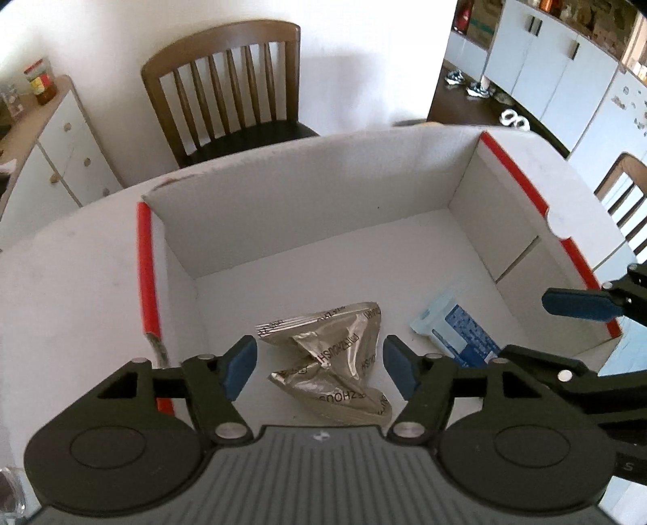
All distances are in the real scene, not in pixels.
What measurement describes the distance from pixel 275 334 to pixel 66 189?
2.417 ft

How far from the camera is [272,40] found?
67.2 cm

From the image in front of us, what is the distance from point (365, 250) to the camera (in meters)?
0.276

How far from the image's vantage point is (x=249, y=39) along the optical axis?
0.651 meters

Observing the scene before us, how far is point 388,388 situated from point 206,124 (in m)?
0.906

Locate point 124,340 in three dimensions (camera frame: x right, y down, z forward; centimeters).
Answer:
(-18.0, 6.7, 23.2)

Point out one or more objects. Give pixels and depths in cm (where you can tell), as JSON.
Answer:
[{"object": "white cardboard box", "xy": [303, 194], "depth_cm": 23.8}, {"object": "wooden chair", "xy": [227, 81], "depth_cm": 75.3}, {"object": "crumpled silver foil pouch", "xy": [336, 364], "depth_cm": 17.9}, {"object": "white cabinet", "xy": [61, 141]}, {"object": "white table", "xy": [61, 303], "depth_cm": 24.8}]

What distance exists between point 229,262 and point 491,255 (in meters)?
0.249

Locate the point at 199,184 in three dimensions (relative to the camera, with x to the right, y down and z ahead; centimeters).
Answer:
(-8.1, -5.6, 18.7)

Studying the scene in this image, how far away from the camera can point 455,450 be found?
0.161 feet

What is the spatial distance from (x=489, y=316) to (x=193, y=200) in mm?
262

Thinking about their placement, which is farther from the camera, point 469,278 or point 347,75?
point 347,75

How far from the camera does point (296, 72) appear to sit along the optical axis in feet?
2.502

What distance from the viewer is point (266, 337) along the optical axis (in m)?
0.202

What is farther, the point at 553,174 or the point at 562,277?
the point at 553,174

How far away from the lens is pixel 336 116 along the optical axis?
1083mm

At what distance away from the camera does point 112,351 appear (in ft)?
0.741
